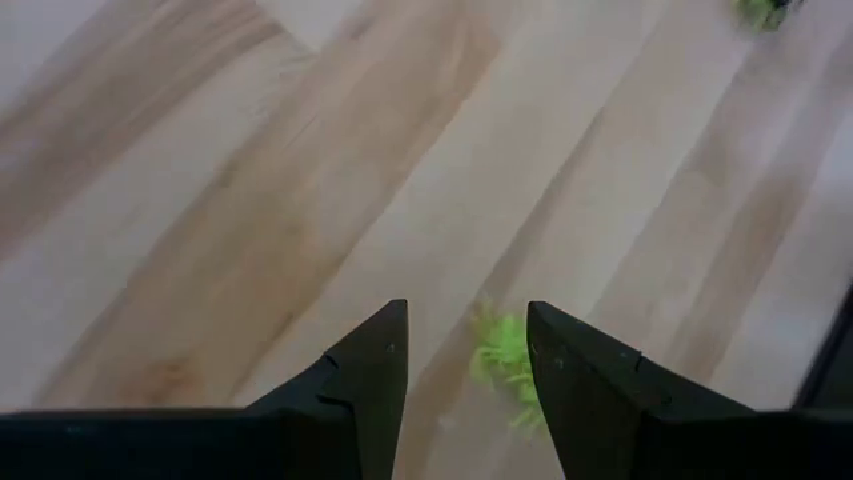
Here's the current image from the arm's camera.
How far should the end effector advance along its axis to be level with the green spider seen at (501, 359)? 0.035 m
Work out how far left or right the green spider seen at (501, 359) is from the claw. right: 0.015 m
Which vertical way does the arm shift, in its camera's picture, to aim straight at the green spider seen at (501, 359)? down
